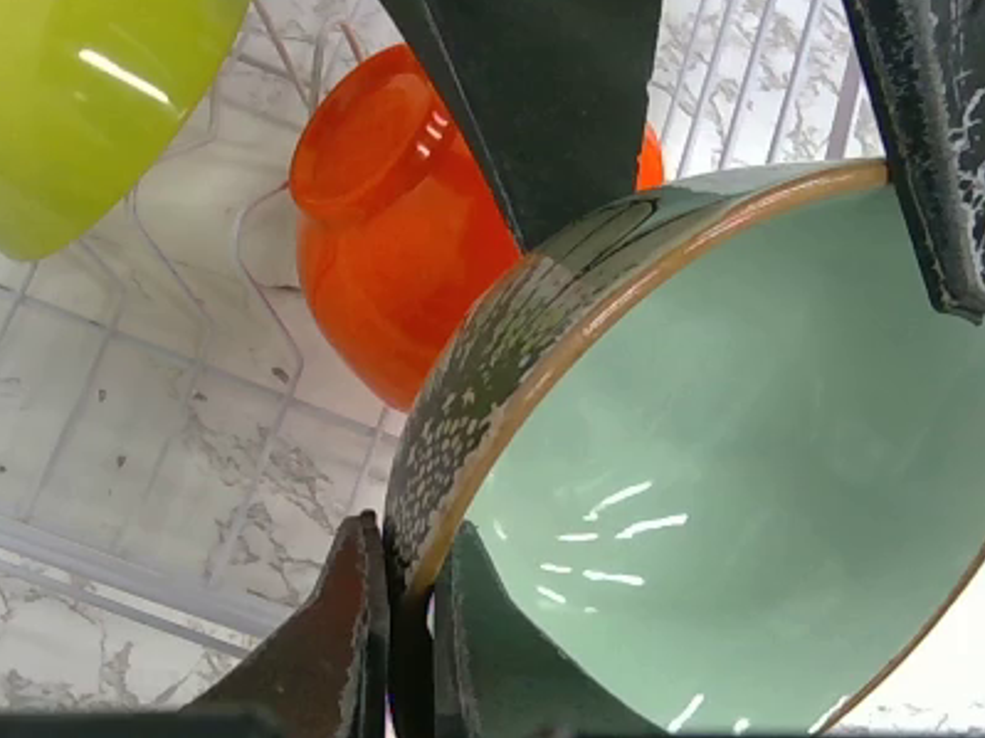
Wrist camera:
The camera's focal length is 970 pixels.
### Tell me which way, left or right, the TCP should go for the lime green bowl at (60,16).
left

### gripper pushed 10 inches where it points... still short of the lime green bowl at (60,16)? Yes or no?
no

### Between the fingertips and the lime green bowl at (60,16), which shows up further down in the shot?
the fingertips

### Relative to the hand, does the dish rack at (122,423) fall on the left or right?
left

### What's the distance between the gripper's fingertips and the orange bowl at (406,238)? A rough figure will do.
4 inches

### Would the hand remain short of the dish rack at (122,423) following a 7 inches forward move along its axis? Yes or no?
no

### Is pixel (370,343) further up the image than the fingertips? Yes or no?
yes

